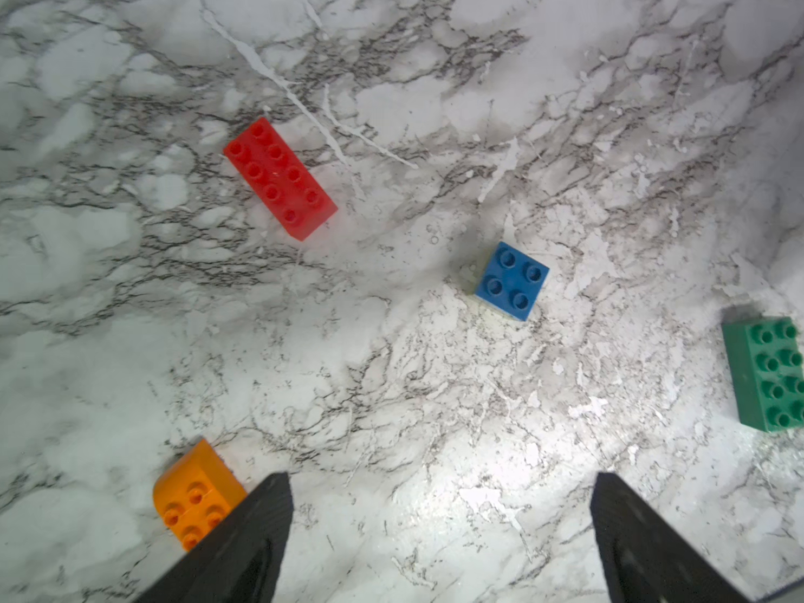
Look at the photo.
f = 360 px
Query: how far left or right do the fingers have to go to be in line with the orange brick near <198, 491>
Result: 13.0 cm left
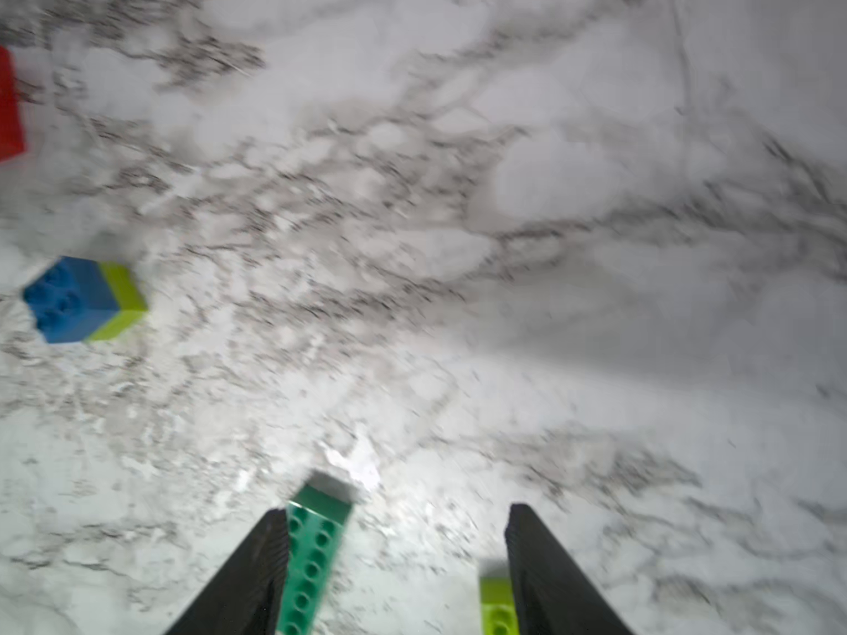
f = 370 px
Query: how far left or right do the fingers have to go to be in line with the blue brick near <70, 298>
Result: 16.9 cm left
